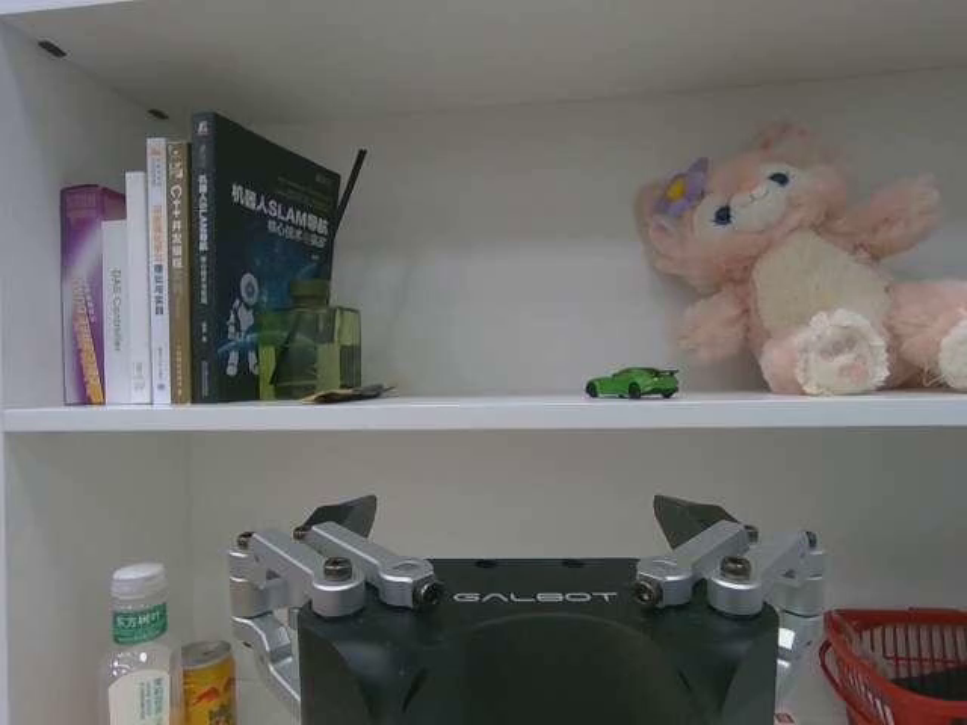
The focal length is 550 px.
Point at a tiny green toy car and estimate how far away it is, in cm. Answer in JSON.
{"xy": [633, 382], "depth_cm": 44.6}
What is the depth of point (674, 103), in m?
0.612
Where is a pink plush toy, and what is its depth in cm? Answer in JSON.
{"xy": [801, 272], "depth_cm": 51.2}
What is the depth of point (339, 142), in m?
0.681
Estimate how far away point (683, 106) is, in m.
0.611
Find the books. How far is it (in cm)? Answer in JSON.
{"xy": [198, 266], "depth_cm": 51.2}
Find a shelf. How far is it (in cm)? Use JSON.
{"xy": [484, 411], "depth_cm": 42.3}
